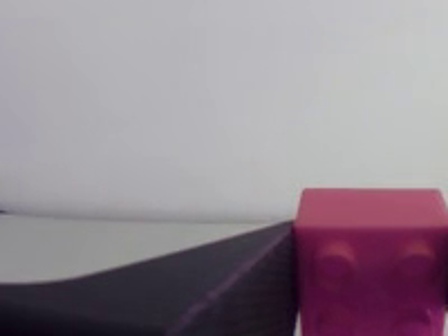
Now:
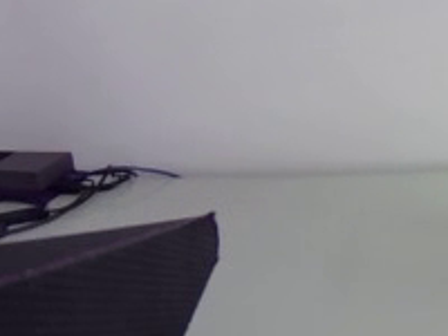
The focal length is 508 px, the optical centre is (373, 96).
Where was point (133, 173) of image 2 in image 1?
out of view
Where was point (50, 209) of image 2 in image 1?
out of view
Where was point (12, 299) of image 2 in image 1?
on the gripper
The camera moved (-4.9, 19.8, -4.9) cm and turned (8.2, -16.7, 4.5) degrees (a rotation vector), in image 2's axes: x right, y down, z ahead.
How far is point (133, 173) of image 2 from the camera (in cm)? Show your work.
Match in image 1: out of view, so can't triangulate
Estimated depth ≈ 80.2 cm
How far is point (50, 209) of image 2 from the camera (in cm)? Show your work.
Match in image 1: out of view, so can't triangulate
Estimated depth ≈ 64.7 cm
